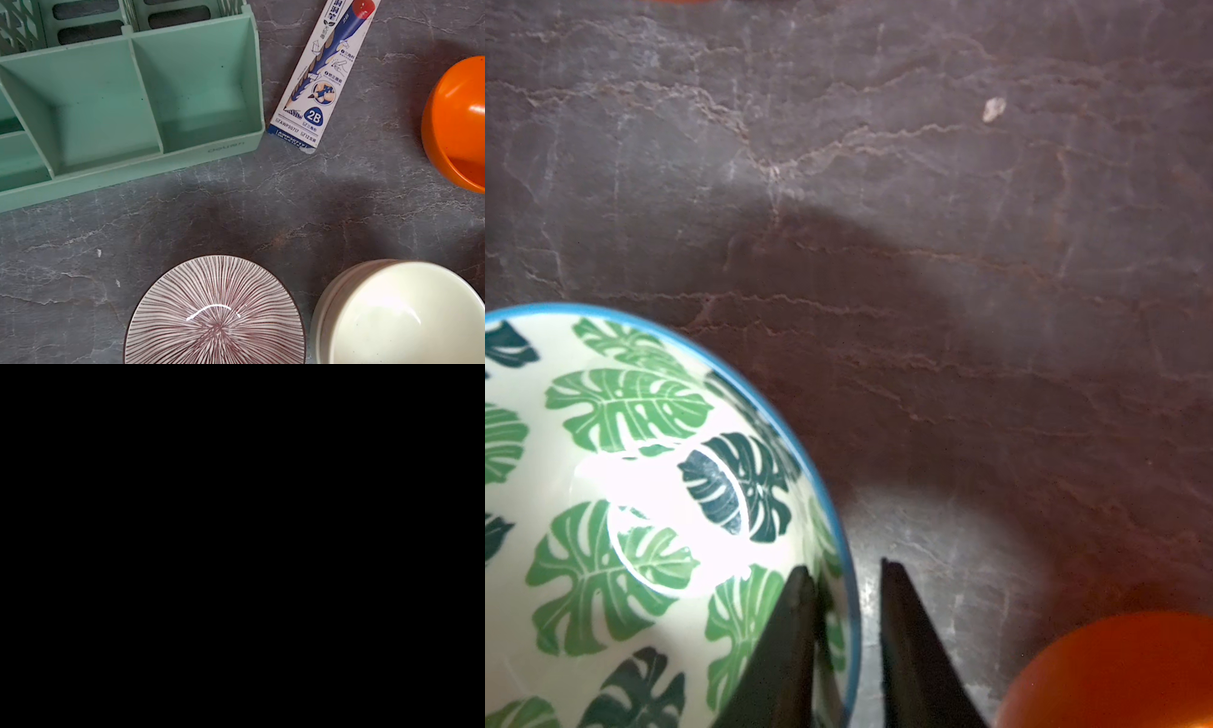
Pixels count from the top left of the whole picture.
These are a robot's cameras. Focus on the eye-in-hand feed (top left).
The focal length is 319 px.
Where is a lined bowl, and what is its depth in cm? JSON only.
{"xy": [215, 349], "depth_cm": 24.3}
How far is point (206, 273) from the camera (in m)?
0.22
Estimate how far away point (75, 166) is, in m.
0.25
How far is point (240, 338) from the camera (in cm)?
24.5
